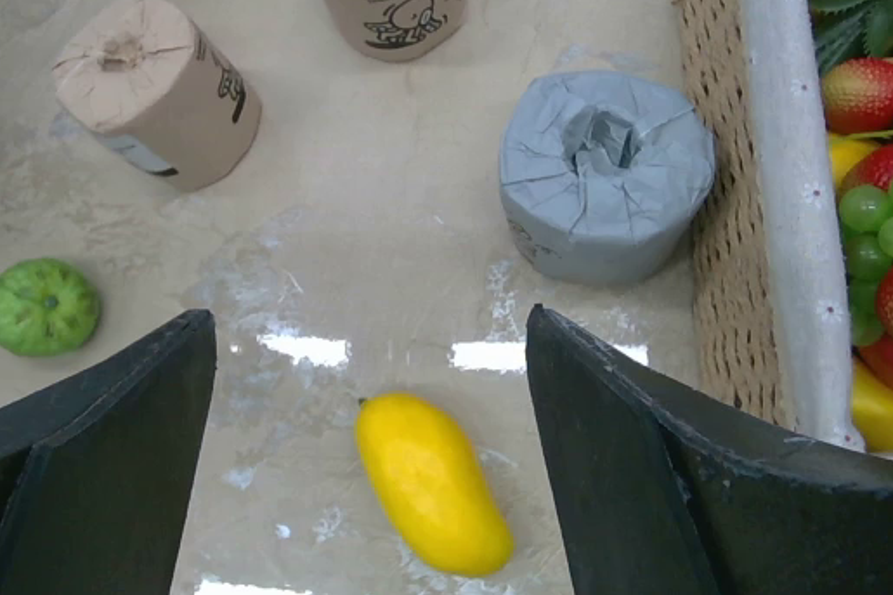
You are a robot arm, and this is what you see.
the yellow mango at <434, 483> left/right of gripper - Right.
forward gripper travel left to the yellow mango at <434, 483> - 60 millimetres.
